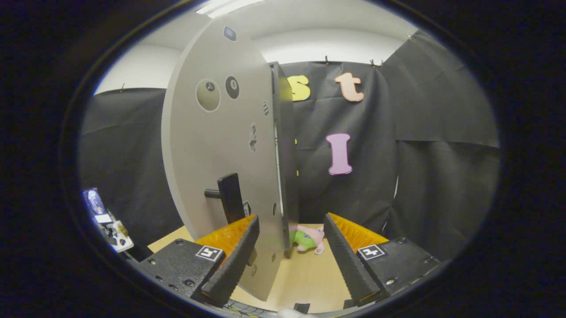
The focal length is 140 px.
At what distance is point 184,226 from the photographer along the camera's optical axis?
2.475ft

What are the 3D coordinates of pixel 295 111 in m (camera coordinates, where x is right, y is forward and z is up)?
(0.056, 0.904, 0.378)

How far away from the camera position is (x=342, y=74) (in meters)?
0.788

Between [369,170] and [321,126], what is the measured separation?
463mm

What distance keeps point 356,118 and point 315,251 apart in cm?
93.4

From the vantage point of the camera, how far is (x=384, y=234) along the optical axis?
78.7 centimetres

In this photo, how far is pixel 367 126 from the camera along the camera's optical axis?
80.3cm

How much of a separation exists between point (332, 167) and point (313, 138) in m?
0.249

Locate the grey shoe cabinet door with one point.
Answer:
(216, 145)

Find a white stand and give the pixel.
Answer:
(122,243)

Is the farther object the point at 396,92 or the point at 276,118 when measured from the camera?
the point at 396,92

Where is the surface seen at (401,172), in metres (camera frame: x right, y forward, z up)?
(0.758, 0.710, -0.093)

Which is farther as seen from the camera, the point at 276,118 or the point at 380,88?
the point at 380,88

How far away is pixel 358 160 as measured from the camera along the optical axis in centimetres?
84.6

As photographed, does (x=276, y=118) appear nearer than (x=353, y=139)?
Yes

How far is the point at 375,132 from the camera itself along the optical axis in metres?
0.791

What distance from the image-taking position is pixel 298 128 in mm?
918

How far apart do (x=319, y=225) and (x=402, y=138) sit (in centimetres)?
82.7

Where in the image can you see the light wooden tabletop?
[305,278]

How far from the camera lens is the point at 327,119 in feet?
2.838
